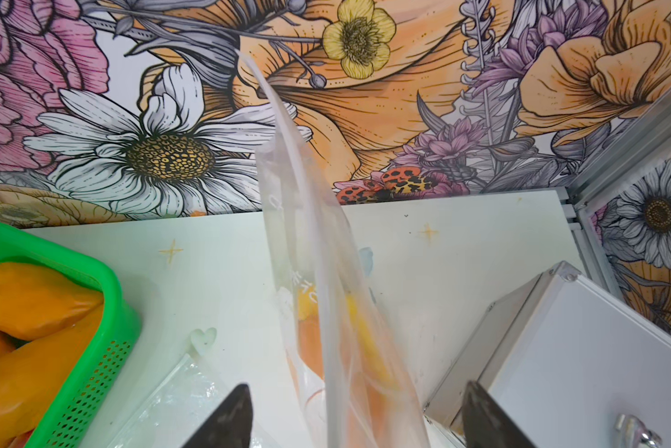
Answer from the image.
Direction to move the gripper sideways, away from the big mango at x=3, y=408: right.
The direction the green basket at x=61, y=429 must move sideways to be horizontally centred in the image is right.
